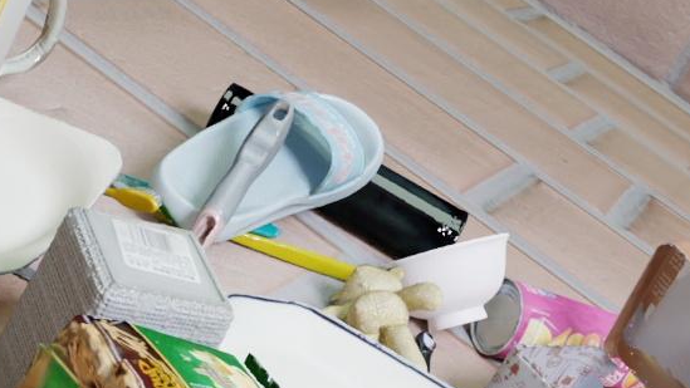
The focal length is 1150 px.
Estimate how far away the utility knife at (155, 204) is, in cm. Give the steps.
Edge pixels: (111, 183), (271, 238)
Real span across the view ~ 13.5 cm
Span in the image = sqrt((271 - 111)**2 + (238 - 183)**2) = 169 px
Depth = focal length * real span / span in the image = 1150 * 13.5 / 169 = 91.9 cm
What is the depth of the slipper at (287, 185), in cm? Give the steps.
Edge pixels: (158, 197), (374, 121)
Real span across the view ~ 18.2 cm
Span in the image = sqrt((374 - 158)**2 + (197 - 121)**2) = 229 px
Depth = focal length * real span / span in the image = 1150 * 18.2 / 229 = 91.4 cm
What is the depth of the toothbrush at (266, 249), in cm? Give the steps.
Edge pixels: (159, 211), (351, 275)
Real span across the view ~ 16.2 cm
Span in the image = sqrt((351 - 159)**2 + (275 - 211)**2) = 202 px
Depth = focal length * real span / span in the image = 1150 * 16.2 / 202 = 92.2 cm
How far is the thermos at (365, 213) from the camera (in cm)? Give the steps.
Edge pixels: (213, 108), (453, 242)
Real span across the view ~ 25.1 cm
Span in the image = sqrt((453 - 213)**2 + (242 - 108)**2) = 275 px
Depth = focal length * real span / span in the image = 1150 * 25.1 / 275 = 105.0 cm
